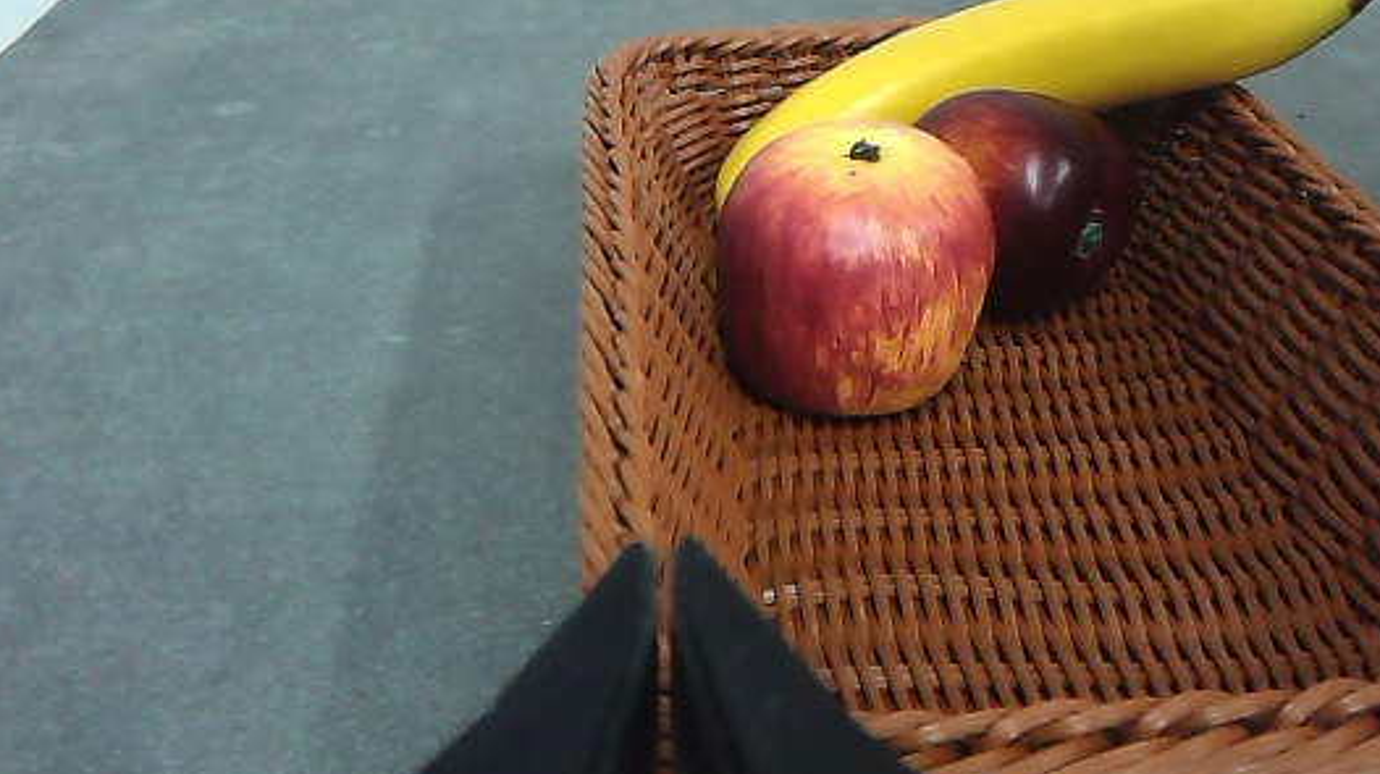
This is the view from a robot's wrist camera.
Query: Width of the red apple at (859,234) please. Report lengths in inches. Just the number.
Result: 2.6
